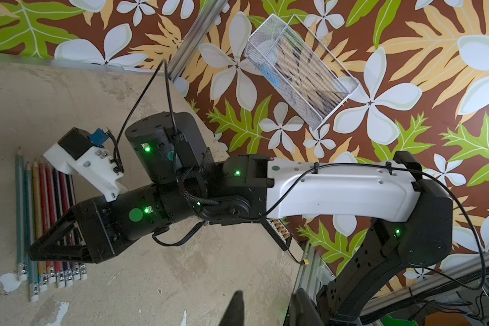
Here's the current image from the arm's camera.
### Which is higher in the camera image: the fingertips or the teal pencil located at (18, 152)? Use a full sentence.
The teal pencil located at (18, 152) is higher in the camera image.

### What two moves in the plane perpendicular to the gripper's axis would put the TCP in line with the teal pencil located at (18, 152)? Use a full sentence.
It's 36.4 centimeters to the left and 3.1 centimeters down in the gripper's frame.

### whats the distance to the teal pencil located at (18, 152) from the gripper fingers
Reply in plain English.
Distance from the fingertips to the teal pencil located at (18, 152): 44.0 centimeters.

